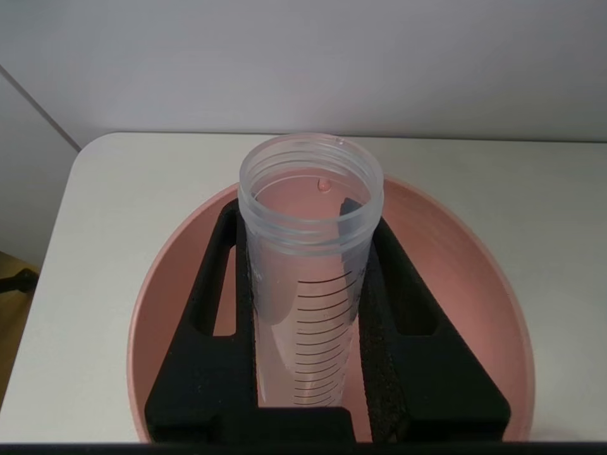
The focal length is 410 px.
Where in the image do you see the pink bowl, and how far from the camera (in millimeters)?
(452, 284), 183 millimeters

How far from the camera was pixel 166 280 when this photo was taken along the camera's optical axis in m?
0.171

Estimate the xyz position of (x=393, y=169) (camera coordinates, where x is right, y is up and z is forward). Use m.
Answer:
(0.057, 0.037, 0.266)

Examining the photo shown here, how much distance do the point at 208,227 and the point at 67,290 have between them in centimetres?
12.6

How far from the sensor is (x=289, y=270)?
0.100m

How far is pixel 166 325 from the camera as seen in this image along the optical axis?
0.171 m

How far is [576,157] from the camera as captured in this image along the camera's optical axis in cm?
26.8

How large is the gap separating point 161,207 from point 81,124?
0.088m

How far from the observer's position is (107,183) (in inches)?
10.52

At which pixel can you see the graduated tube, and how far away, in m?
[308, 303], 0.106 m

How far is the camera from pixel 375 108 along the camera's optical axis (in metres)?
0.248

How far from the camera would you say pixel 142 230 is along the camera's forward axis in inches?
10.02

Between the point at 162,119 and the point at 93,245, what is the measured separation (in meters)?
0.094

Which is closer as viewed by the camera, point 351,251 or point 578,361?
point 351,251

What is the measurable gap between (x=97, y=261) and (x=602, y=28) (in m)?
0.290

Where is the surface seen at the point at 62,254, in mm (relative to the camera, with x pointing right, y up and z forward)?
(-156, -18, 250)

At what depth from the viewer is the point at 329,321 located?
111 mm

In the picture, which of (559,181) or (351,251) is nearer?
(351,251)
